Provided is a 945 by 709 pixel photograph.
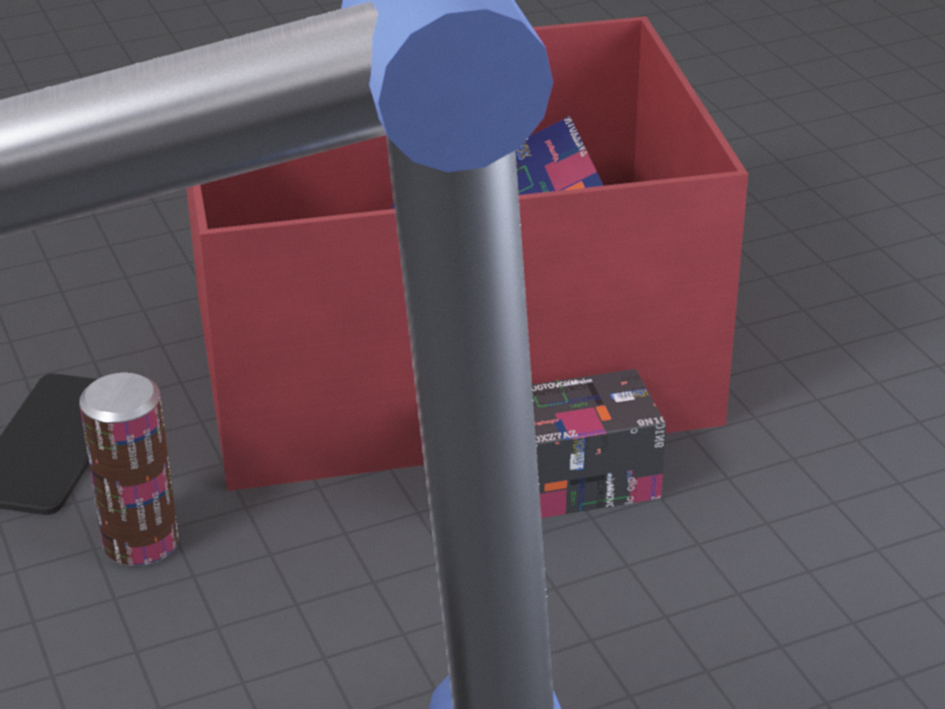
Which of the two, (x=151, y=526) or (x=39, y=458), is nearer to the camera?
(x=151, y=526)

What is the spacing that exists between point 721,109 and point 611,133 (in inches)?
12.50

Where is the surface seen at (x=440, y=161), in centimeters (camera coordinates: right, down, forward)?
(-1.3, -7.9, 76.3)

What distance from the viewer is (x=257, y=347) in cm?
130.5

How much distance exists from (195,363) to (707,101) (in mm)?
634

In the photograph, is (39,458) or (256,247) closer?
(256,247)

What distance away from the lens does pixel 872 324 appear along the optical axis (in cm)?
154.2

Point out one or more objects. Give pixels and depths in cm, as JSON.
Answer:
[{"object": "can", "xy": [130, 469], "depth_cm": 125.1}]

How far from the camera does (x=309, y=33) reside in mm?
757

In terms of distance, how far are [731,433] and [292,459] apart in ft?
1.09

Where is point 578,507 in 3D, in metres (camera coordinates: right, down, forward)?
(0.076, 0.110, 1.346)

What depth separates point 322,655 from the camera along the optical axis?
123.3 cm

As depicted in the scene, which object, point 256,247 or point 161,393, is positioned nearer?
point 256,247

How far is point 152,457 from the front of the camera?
1.25m

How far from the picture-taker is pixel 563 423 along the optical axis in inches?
52.01

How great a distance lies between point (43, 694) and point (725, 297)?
55.1 cm

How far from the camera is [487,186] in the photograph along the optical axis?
791 millimetres

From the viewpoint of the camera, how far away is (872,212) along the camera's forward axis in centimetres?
168.7
